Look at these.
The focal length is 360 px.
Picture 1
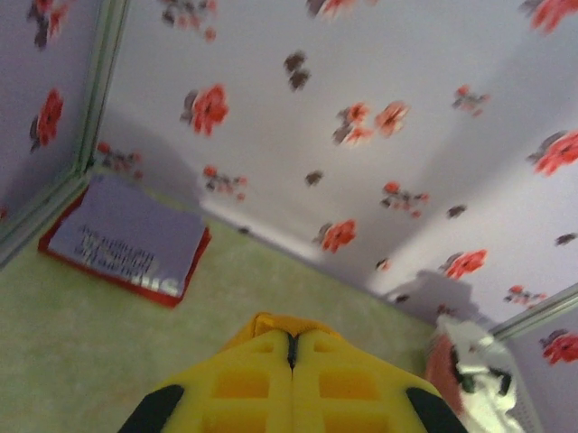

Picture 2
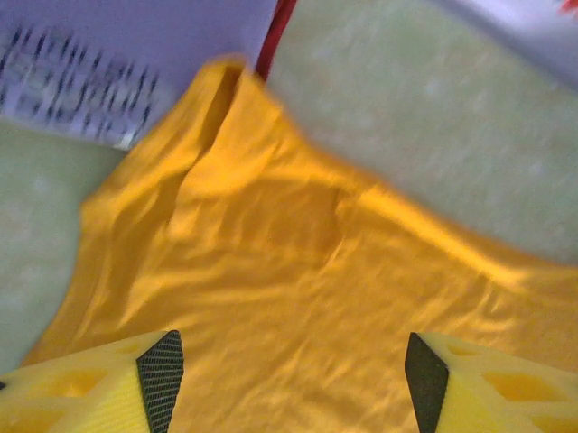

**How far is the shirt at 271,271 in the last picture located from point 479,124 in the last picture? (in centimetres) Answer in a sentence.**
The estimated distance from point 479,124 in the last picture to the shirt at 271,271 in the last picture is 30.1 cm.

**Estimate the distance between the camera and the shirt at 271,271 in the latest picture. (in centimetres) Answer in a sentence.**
The shirt at 271,271 in the latest picture appears at a camera distance of 34.2 cm.

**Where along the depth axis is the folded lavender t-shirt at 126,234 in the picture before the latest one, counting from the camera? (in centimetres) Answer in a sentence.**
Seen from the camera, the folded lavender t-shirt at 126,234 in the picture before the latest one lies at a depth of 64.2 cm.

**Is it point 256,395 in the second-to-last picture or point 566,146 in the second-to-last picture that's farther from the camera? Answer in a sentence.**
Depth comparison of point 256,395 in the second-to-last picture and point 566,146 in the second-to-last picture: the farther is point 566,146 in the second-to-last picture.

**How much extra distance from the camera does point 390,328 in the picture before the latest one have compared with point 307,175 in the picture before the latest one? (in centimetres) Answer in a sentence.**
The range offset of point 390,328 in the picture before the latest one beyond point 307,175 in the picture before the latest one is 14.2 cm.

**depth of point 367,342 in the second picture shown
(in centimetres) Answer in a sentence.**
Measured from the camera, point 367,342 in the second picture shown is 37.8 cm away.

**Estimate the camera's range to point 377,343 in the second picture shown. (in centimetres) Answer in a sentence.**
Looking through the camera, point 377,343 in the second picture shown is about 38.2 cm away.

